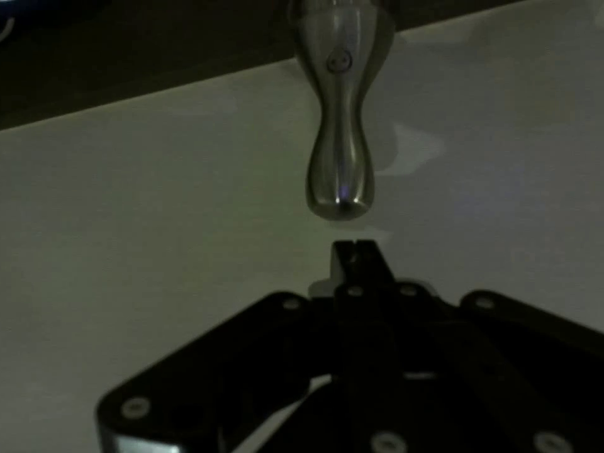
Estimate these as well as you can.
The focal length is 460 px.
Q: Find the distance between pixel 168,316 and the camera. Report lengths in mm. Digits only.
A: 325
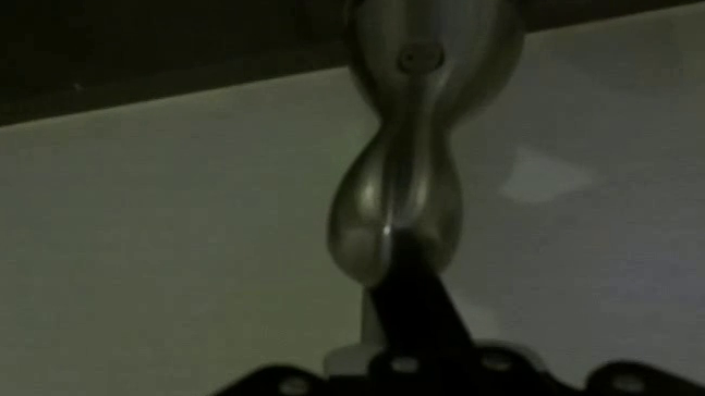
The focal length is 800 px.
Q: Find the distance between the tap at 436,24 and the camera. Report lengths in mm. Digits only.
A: 215
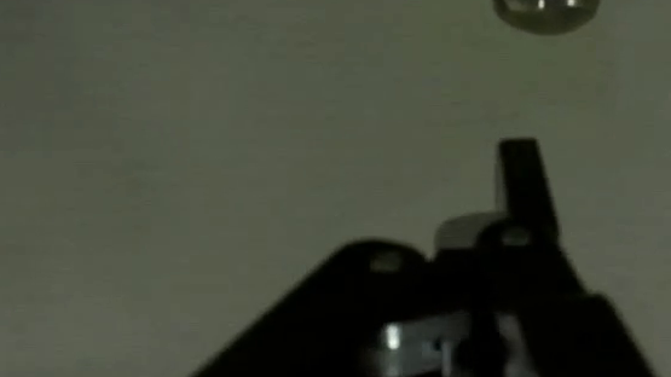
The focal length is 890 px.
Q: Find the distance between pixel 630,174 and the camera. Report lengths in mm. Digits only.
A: 316
